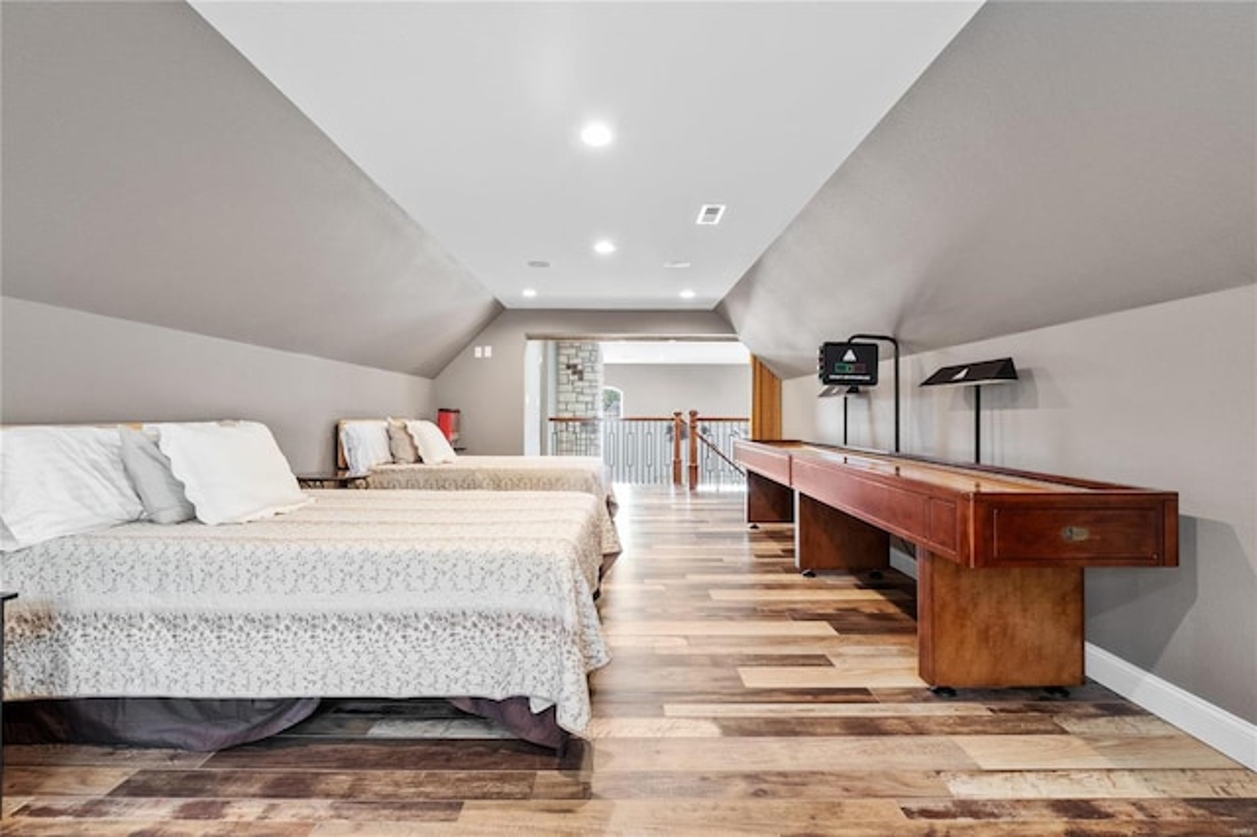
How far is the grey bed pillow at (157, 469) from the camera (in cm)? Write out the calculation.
Endpoints: (126, 426), (175, 524)
Actual size ≈ 41.0 cm
Apparent size = sqrt((175 - 126)^2 + (524 - 426)^2) = 110 px
Focal length ≈ 590 px
Depth = focal length * actual size / apparent size = 590 * 41.0 / 110 = 219.9 cm
